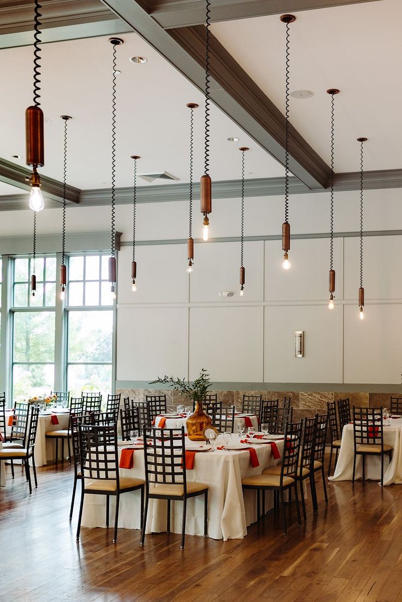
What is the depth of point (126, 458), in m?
6.88
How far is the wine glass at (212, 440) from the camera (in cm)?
708.2
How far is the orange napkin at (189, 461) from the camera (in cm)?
662.1
